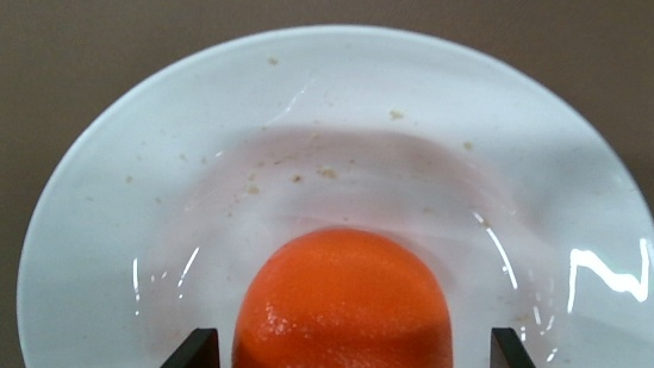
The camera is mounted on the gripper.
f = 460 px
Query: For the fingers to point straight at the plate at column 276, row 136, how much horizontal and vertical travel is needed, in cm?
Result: 2.7 centimetres to the left and 7.2 centimetres up.
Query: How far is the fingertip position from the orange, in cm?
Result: About 3.5 centimetres from the orange.
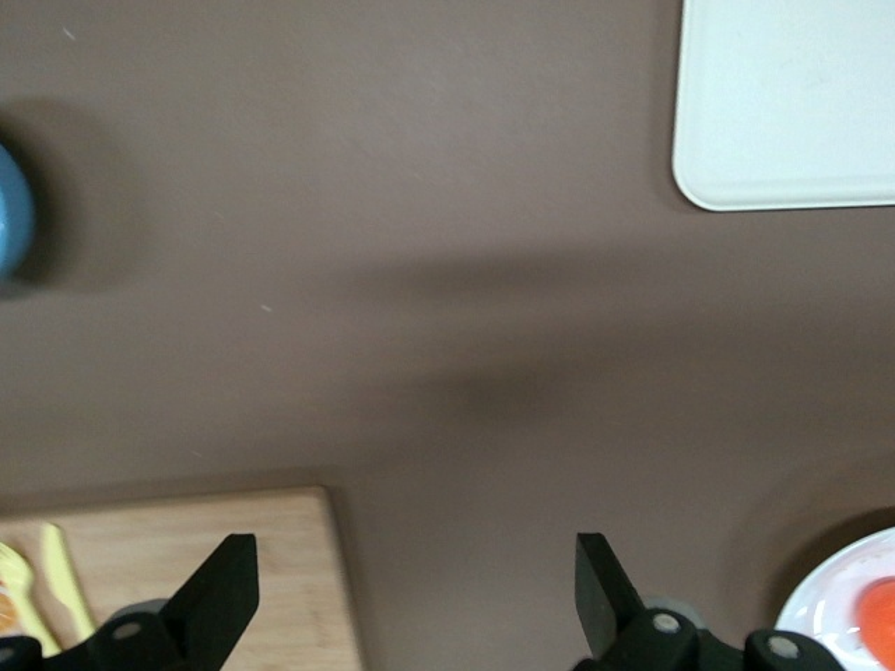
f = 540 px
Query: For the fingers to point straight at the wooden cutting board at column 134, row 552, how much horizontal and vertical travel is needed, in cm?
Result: 25.5 centimetres to the left and 13.9 centimetres down.
